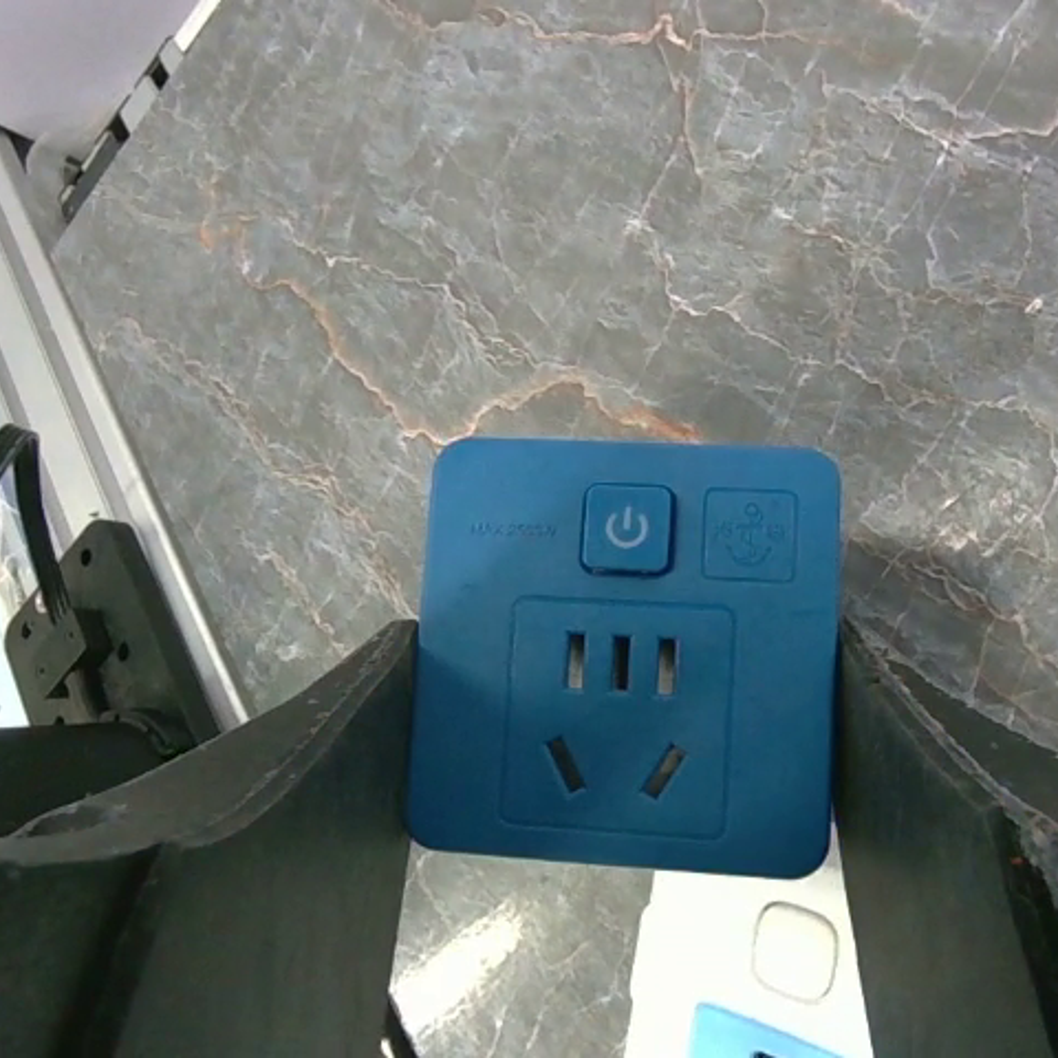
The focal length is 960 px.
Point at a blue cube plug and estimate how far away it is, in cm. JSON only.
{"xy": [624, 662], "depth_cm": 13.2}
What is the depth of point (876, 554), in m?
0.203
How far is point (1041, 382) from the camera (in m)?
0.190
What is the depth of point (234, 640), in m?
0.296
